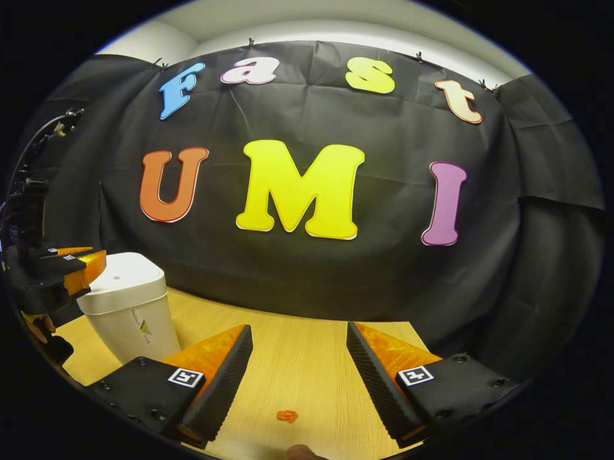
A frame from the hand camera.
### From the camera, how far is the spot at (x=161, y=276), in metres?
0.302 metres.

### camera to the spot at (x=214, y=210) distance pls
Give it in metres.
0.594 metres.

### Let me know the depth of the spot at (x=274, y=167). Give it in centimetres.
57.2 centimetres.

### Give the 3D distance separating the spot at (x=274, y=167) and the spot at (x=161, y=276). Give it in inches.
17.5 inches.

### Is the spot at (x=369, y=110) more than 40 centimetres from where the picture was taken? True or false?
True.

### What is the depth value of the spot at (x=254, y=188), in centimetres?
58.0 centimetres.

